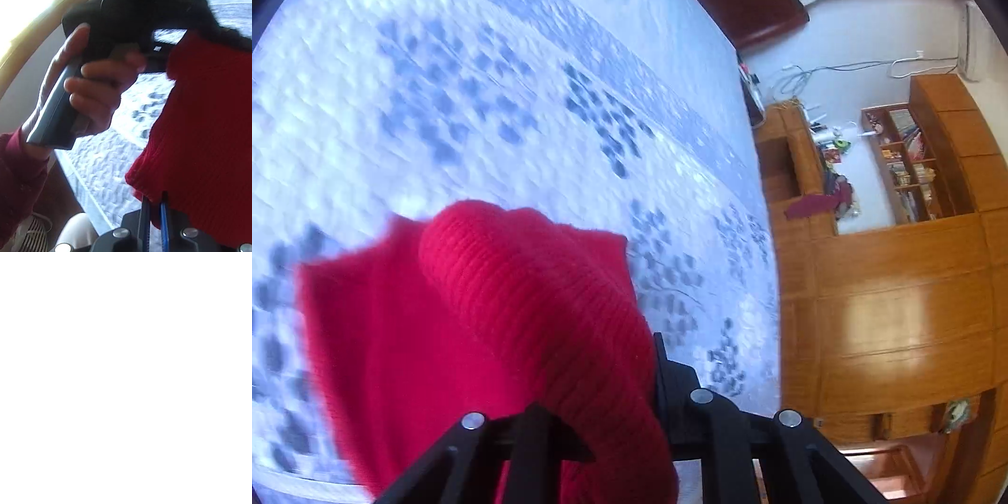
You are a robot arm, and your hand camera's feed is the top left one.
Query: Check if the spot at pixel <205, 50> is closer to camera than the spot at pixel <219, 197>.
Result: No
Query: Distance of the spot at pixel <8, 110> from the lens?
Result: 48.2in
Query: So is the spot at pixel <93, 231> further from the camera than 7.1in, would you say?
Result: Yes
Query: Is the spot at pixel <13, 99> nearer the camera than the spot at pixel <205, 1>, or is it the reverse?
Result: The spot at pixel <205, 1>
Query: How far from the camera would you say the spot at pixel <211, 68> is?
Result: 5.7in
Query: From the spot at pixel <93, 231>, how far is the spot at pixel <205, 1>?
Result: 16.8in
